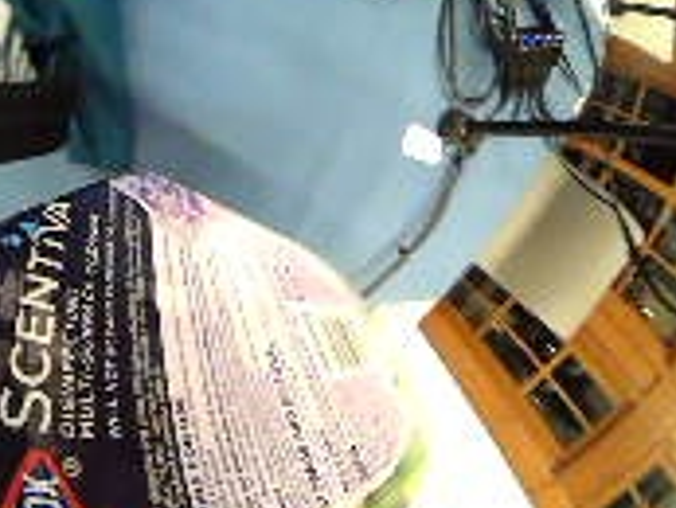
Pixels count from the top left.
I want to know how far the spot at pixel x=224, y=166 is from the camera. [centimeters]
20.5 centimeters.
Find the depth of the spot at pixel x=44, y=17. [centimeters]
8.3 centimeters.
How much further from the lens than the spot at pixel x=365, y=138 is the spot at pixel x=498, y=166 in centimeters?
8.6 centimeters.
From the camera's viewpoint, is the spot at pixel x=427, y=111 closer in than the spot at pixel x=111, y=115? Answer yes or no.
No.
